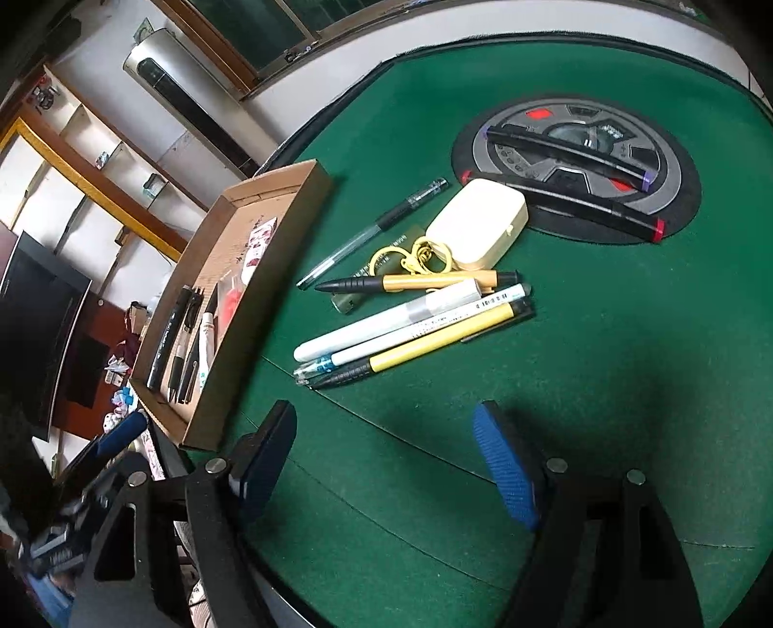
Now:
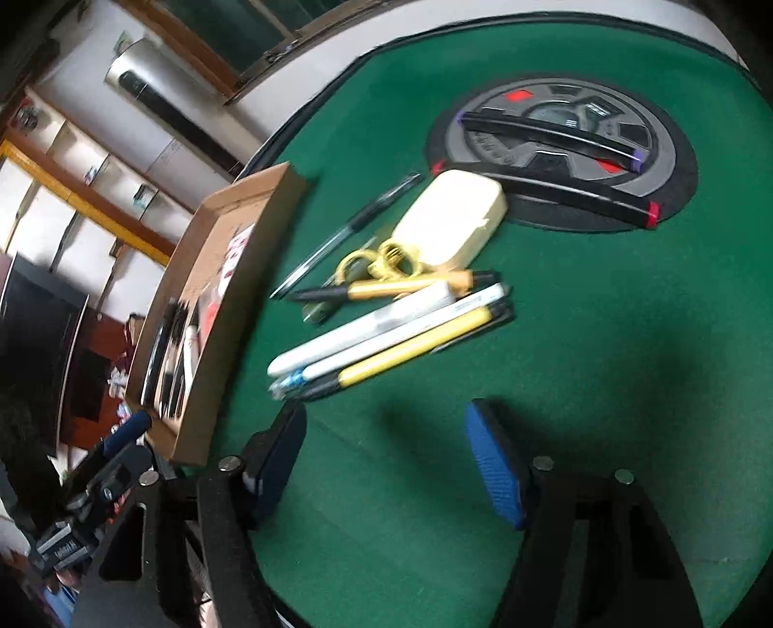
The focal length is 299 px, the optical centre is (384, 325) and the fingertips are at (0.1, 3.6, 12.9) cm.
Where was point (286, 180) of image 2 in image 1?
[313, 177]
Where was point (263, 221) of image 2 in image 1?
[289, 215]
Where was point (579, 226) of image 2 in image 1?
[592, 237]
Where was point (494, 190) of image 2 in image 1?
[520, 200]
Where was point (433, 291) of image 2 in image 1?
[462, 287]
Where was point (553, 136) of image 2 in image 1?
[571, 154]
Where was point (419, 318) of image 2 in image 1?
[448, 310]
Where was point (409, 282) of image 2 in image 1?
[440, 278]
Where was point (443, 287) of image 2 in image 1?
[472, 284]
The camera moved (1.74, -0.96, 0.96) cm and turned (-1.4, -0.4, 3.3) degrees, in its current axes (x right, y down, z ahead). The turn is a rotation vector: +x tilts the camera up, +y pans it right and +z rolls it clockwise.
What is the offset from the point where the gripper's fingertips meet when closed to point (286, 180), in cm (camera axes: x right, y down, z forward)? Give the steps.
Same point in image 1: (313, 177)
Lens distortion: too large to triangulate
Estimated depth: about 25.5 cm
Right of the camera: about -9.6 cm
Down from the camera: about -14.2 cm
From the fingertips = (right, down, depth) - fingertips = (-9.6, -14.2, 25.5) - (0.1, 3.6, 12.9) = (-9.7, -17.8, 12.6) cm
Is that point where the fingertips would close? no
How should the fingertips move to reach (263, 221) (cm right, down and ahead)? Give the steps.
Same point in image 1: (289, 215)
Lens distortion: too large to triangulate
Estimated depth: about 23.9 cm
Right of the camera: about -10.9 cm
Down from the camera: about -9.3 cm
From the fingertips = (right, down, depth) - fingertips = (-10.9, -9.3, 23.9) - (0.1, 3.6, 12.9) = (-11.0, -12.9, 11.0) cm
Is that point where the fingertips would close? no
